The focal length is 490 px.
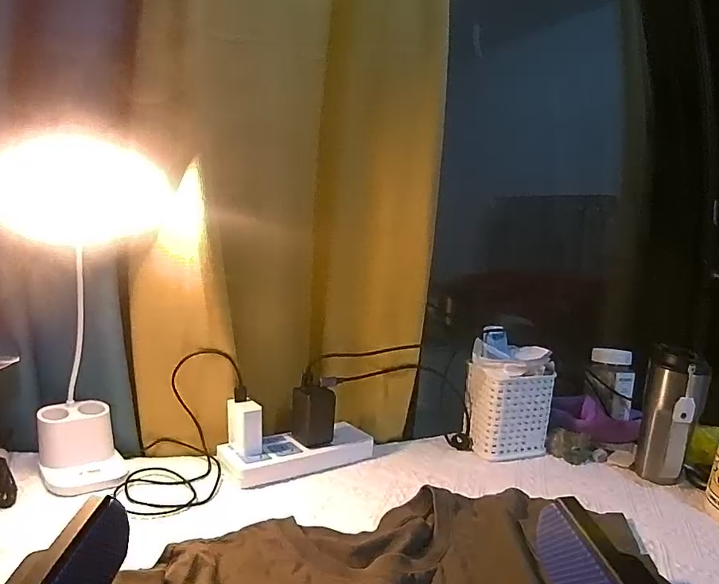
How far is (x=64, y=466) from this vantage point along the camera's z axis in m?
0.452

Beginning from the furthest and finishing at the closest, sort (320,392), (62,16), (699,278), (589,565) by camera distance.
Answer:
(699,278) → (320,392) → (62,16) → (589,565)

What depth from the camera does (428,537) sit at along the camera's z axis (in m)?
0.402

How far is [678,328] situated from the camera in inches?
38.80

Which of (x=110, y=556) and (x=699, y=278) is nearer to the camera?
(x=110, y=556)

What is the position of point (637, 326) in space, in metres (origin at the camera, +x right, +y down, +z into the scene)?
(0.672, 0.062, 1.050)

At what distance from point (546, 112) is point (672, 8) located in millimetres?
567

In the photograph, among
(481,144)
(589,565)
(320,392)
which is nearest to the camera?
(589,565)

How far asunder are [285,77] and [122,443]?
1.558 ft

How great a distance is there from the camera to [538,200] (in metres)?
0.914

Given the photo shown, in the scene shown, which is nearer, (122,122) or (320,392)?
(122,122)

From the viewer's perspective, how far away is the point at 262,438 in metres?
0.573

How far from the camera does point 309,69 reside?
53.3 cm

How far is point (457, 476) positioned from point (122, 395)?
41.3cm

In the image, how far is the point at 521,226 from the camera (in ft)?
2.910

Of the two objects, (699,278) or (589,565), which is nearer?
(589,565)

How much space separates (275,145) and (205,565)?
0.427 metres

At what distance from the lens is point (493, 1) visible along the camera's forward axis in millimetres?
853

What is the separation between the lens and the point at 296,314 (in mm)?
594

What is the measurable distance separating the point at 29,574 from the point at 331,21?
609 mm

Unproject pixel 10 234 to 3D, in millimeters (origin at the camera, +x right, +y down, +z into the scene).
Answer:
(-374, -77, 434)

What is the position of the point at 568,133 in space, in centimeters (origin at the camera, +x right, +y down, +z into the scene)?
(45.4, -35.8, 97.0)

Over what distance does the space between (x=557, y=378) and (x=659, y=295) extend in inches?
22.28
